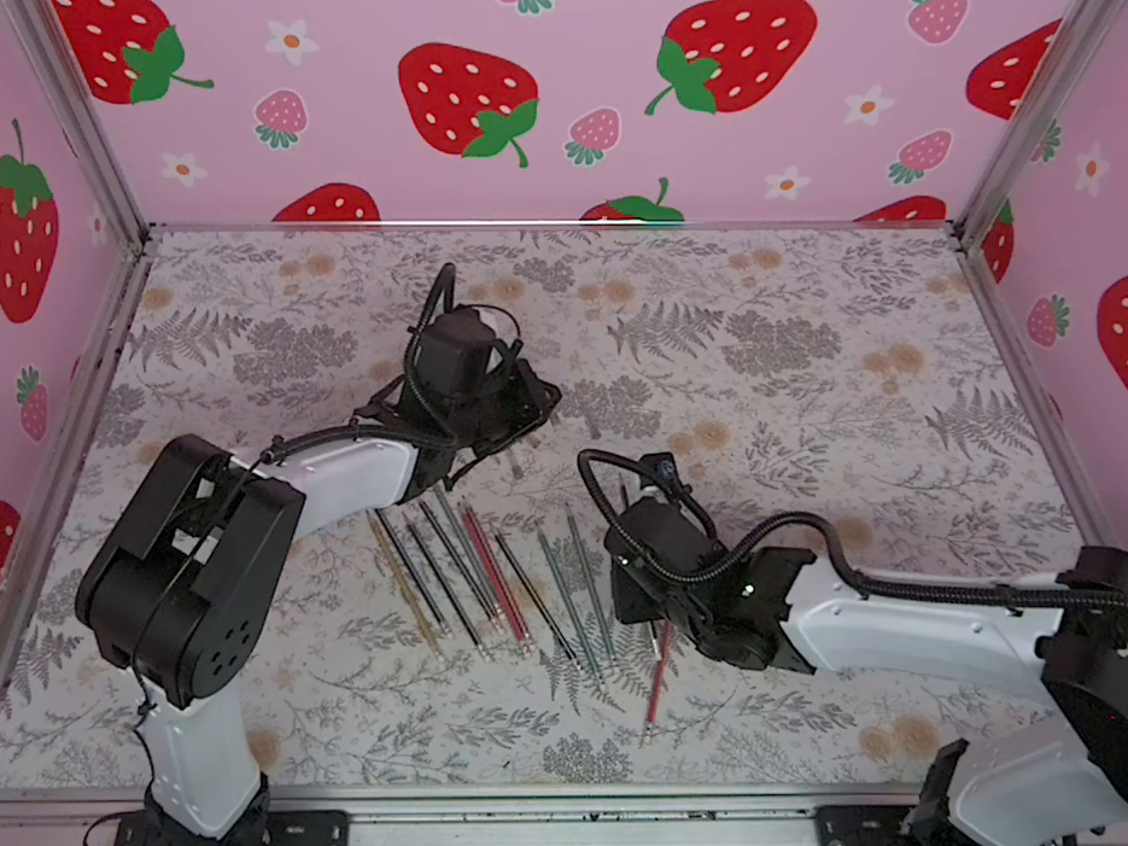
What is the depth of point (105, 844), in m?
0.756
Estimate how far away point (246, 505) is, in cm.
50.9
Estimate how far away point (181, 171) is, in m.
1.199
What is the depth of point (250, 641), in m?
0.524
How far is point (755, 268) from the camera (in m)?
1.195
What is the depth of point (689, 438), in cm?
103.1
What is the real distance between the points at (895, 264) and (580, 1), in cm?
56.6
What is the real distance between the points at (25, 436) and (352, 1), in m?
0.628
